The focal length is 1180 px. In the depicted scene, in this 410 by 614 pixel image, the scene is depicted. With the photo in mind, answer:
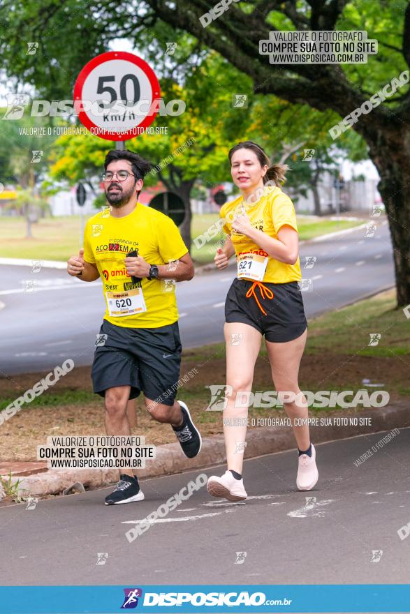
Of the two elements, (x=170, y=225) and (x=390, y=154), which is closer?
(x=170, y=225)

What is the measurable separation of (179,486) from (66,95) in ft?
37.7

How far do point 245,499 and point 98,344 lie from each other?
1245mm

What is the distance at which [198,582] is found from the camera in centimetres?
486

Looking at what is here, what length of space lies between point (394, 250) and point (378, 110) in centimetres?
253

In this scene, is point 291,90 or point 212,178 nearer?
point 291,90

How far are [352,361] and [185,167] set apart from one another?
1160 inches

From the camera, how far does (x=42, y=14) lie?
54.7 feet

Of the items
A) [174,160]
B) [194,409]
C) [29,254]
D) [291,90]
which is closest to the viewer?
[194,409]

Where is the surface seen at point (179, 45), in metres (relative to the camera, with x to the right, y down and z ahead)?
(-0.45, -4.67, 21.08)

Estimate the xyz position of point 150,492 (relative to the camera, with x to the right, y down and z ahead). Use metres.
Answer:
(-0.33, 1.13, 7.22)

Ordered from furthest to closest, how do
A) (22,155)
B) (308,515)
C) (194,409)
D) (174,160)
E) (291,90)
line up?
(22,155) > (174,160) > (291,90) > (194,409) > (308,515)

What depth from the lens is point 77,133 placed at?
10.1 m

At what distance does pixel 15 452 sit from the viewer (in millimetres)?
8031

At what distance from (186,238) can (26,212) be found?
25780 mm

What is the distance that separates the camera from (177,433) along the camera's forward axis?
737 cm

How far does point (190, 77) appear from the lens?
1852 cm

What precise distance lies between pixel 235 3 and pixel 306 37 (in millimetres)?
1081

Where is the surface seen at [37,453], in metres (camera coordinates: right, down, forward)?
(-1.12, 0.98, 7.92)

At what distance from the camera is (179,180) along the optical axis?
4566 centimetres

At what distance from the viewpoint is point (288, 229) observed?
21.1ft

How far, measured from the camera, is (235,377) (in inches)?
254

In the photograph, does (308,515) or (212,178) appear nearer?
(308,515)
